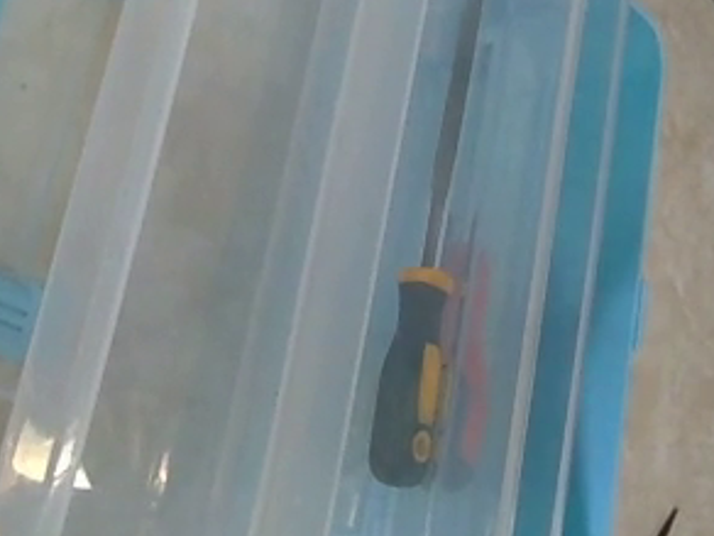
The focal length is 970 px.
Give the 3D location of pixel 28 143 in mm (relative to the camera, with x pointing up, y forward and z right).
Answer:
(36, 279, -92)

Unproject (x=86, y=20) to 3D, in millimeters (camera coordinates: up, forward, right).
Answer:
(74, 290, -80)

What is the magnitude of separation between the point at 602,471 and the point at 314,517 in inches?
9.31

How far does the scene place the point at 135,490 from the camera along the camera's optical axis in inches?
12.27

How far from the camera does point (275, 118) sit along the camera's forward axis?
34.9 centimetres

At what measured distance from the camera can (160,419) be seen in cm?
31.7

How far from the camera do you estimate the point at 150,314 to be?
313mm

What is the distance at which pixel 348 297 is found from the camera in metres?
0.206

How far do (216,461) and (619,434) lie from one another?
0.171 metres

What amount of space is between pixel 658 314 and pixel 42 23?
438mm

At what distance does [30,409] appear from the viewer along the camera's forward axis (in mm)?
156

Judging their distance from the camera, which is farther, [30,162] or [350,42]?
[30,162]

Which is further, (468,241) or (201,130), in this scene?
(201,130)

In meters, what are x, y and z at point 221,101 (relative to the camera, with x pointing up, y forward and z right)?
(0.057, 0.330, -0.046)

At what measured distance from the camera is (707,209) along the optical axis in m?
0.660

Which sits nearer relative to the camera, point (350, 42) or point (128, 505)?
point (350, 42)

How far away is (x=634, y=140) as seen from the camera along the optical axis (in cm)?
42.7

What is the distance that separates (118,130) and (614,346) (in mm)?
297

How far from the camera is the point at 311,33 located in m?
0.360

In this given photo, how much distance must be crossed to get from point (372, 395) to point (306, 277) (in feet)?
0.225

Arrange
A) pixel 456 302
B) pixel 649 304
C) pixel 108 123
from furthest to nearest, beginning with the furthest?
1. pixel 649 304
2. pixel 456 302
3. pixel 108 123

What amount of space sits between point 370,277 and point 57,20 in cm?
14.0

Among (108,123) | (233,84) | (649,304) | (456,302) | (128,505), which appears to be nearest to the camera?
(108,123)
